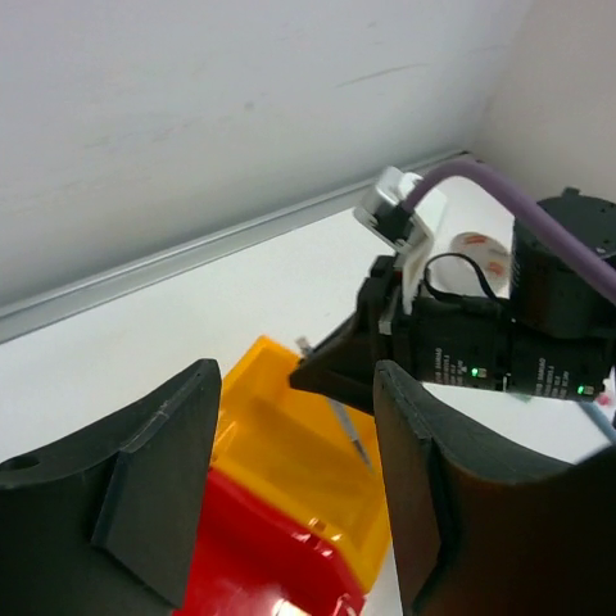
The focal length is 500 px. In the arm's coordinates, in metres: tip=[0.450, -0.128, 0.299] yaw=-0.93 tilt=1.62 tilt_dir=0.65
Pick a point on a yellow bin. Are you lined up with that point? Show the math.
Yellow bin: pixel (282, 445)
Spot straight below the gripper: (229, 599)
Gap right in the picture: about 0.034 m
Gap up in the picture: about 0.126 m
Picture right, in the arm's axes = (cos(yaw), sin(yaw)) = (cos(-0.93), sin(-0.93)) = (0.598, -0.802)
Picture up, in the arm's axes = (-sin(yaw), cos(yaw)) = (0.802, 0.598)
Move = gap right * picture right + gap up * picture up = 0.034 * (0.598, -0.802) + 0.126 * (0.802, 0.598) = (0.121, 0.048) m
Target = tip + move = (0.450, -0.128) + (0.121, 0.048) = (0.571, -0.080) m
Length of the move = sqrt(0.121^2 + 0.048^2) = 0.130 m
Lined up (within 0.02 m)? 0.130 >= 0.02, so no
